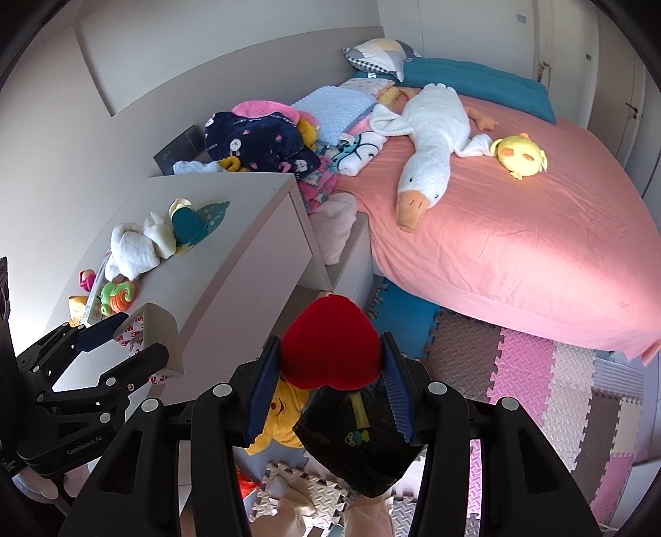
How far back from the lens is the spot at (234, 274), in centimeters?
29.1 cm

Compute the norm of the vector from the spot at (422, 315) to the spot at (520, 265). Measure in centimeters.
46.3 cm

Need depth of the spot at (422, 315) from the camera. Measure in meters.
0.964 m

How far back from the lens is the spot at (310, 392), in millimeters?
879 mm

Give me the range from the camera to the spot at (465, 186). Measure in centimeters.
66.1 cm

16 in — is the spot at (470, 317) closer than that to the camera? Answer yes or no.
no

